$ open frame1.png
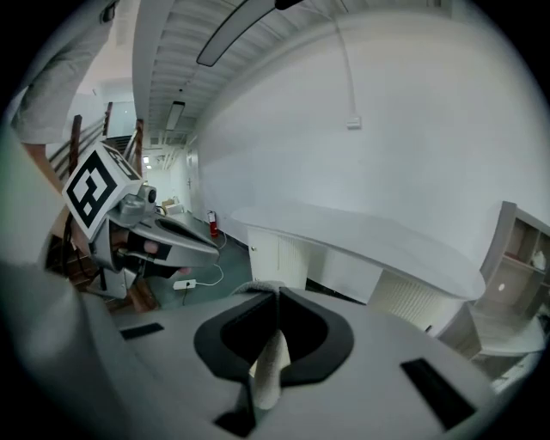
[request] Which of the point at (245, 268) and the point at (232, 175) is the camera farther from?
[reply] the point at (232, 175)
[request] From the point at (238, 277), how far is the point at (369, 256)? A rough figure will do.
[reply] 1.3 m
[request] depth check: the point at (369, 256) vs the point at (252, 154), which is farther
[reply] the point at (252, 154)
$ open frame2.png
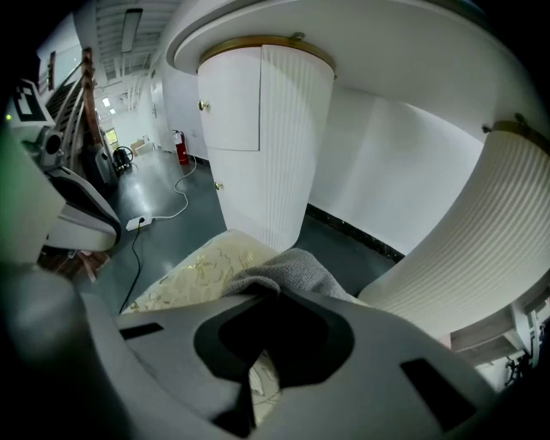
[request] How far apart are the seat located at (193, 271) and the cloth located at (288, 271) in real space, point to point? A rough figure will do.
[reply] 0.1 m
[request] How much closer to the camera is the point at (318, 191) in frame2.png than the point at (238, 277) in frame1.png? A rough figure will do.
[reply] 0.5 m
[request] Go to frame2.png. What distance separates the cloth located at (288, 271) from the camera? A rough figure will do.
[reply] 0.1 m
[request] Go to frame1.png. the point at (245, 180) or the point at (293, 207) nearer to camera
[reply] the point at (293, 207)
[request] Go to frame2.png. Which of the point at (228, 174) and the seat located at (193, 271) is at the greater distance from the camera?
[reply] the point at (228, 174)
